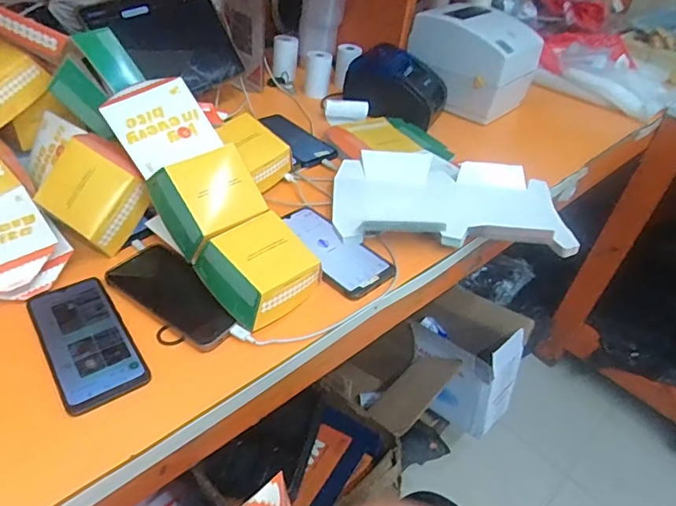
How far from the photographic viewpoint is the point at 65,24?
81.3cm

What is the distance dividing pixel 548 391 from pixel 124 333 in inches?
55.29

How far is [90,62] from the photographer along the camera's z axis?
61.2cm

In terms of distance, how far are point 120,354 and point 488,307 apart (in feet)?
2.760

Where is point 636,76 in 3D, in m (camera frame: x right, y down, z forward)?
(0.660, -0.391, 1.101)

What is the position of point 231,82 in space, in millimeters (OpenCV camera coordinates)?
(-196, -315, 918)

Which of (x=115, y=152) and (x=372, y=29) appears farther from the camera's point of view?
(x=372, y=29)

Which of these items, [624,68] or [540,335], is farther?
[540,335]

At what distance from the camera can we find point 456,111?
101.7 cm

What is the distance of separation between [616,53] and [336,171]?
2.829 ft

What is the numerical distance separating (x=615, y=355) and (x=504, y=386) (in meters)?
0.581

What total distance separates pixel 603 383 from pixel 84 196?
1434mm

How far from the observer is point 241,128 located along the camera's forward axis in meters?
0.711

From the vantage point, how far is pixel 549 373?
153.0cm

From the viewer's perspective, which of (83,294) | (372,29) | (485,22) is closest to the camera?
(83,294)

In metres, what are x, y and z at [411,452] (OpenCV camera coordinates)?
(0.176, 0.476, 1.184)

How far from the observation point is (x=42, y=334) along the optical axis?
19.39 inches

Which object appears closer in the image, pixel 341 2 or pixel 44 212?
pixel 44 212

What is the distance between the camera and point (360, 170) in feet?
2.418

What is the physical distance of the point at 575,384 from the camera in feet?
4.899

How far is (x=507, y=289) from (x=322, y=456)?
781 millimetres

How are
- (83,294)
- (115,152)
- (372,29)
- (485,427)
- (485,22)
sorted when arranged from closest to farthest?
(83,294), (115,152), (485,22), (372,29), (485,427)

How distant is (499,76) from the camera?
896 mm
